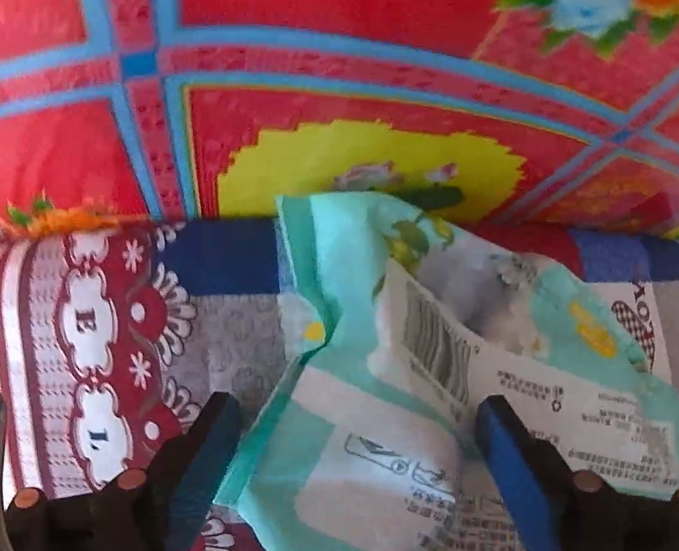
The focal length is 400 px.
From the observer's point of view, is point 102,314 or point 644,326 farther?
point 644,326

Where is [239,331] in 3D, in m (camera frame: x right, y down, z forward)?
(-0.034, 0.019, 0.131)

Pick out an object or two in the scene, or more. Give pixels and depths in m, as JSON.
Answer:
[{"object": "teal wrapper", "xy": [423, 424], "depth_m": 0.095}]

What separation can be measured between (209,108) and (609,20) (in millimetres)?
101

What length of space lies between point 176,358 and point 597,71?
0.157 metres

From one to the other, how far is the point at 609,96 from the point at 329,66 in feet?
0.276

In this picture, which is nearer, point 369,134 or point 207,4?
point 207,4

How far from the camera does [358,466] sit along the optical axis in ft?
0.302

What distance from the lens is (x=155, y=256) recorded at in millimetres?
129

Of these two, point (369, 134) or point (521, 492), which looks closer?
point (521, 492)

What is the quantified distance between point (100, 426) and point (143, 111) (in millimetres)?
100

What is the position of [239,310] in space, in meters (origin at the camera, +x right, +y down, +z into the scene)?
(-0.035, 0.012, 0.133)

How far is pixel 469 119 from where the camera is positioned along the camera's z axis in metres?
0.104

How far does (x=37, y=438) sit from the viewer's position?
0.101 m

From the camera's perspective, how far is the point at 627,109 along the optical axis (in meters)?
0.095

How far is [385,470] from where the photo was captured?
9.1 cm

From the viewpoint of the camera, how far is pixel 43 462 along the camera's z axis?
98 millimetres

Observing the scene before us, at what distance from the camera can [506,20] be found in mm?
68
